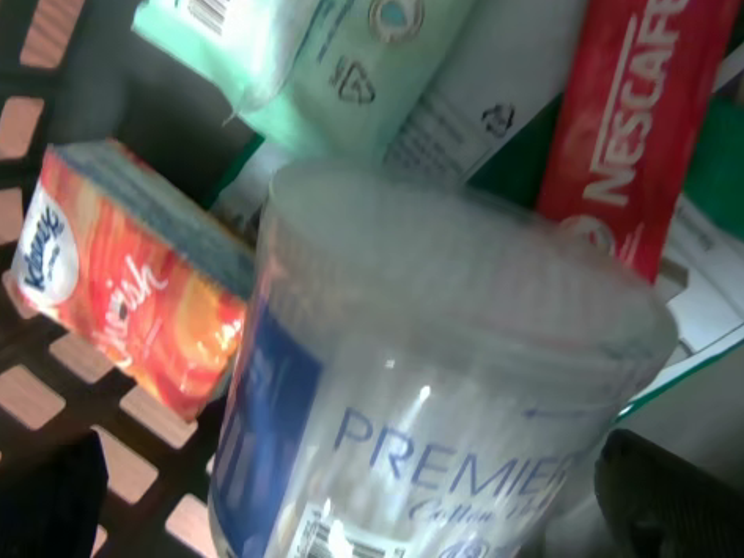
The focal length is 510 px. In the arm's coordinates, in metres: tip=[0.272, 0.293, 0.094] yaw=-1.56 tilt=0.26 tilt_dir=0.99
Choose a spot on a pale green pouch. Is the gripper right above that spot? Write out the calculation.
Pale green pouch: pixel (318, 60)
Going straight down, the gripper lands at: (342, 456)
Error right in the picture ~ -0.018 m
Error up in the picture ~ 0.073 m
Picture right, in the arm's axes = (cos(yaw), sin(yaw)) = (cos(-1.56), sin(-1.56)) = (0.011, -1.000)
Picture up, in the arm's axes = (-sin(yaw), cos(yaw)) = (1.000, 0.011)
Move = error right * picture right + error up * picture up = -0.018 * (0.011, -1.000) + 0.073 * (1.000, 0.011) = (0.073, 0.019) m
Target = tip + move = (0.272, 0.293) + (0.073, 0.019) = (0.345, 0.312) m
Distance to move = sqrt(0.073**2 + 0.019**2) = 0.075 m
Lined up (within 0.02 m)? 0.075 >= 0.02, so no
